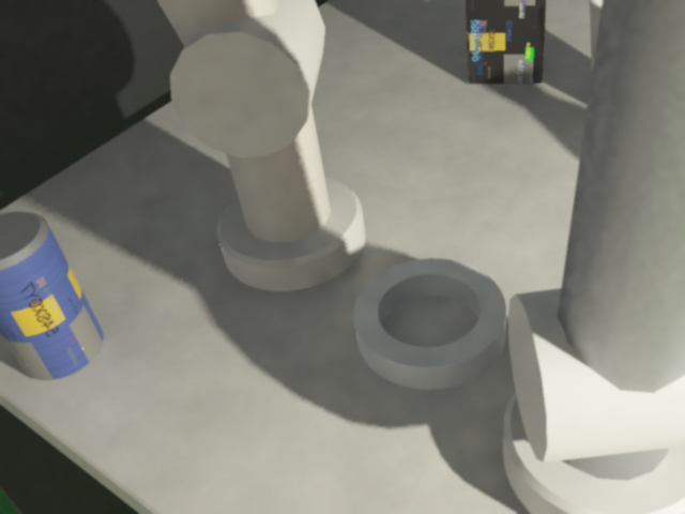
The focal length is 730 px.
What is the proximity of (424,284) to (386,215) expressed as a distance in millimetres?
114

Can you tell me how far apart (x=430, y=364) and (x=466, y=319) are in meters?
0.073

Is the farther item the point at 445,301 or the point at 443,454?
the point at 445,301

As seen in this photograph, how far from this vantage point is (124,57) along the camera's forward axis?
90.1cm

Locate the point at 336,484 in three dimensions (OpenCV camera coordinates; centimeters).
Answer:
(-0.4, 14.6, 46.9)

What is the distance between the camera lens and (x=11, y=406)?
0.572 meters

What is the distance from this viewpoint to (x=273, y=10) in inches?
19.83

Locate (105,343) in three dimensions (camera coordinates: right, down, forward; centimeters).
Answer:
(-19.3, 7.0, 59.5)

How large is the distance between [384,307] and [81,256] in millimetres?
306

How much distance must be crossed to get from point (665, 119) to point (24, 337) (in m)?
0.462

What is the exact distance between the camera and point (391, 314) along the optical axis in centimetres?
57.6

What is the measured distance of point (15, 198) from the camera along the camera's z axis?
845 millimetres

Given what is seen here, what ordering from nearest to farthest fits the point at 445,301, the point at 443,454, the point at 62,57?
the point at 443,454 → the point at 445,301 → the point at 62,57

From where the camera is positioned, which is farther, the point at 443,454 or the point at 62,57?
the point at 62,57

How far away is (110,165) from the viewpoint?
80.6 centimetres

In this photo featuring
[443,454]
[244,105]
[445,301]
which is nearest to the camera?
[443,454]

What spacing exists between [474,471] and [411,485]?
0.134 ft

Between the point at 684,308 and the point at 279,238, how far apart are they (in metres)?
0.361

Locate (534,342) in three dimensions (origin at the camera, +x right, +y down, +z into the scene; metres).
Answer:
(0.095, 0.042, 0.360)

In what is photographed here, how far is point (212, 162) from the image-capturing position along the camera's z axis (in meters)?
0.782

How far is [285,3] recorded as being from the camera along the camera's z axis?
520mm

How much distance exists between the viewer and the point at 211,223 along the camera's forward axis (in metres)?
0.700
